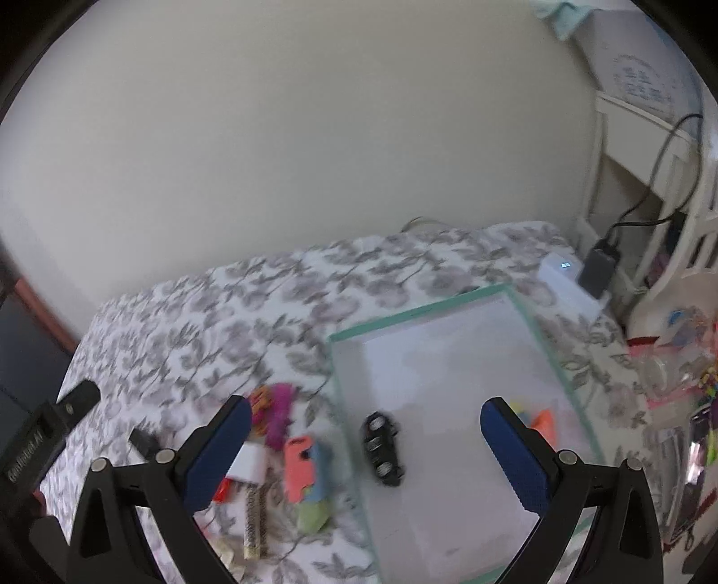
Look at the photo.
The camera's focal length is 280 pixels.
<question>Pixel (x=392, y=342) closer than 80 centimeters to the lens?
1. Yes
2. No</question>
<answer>1. Yes</answer>
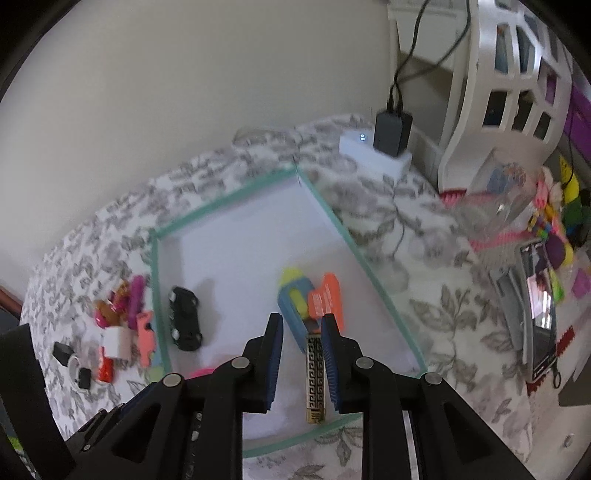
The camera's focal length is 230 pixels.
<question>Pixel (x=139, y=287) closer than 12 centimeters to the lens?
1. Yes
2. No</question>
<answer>2. No</answer>
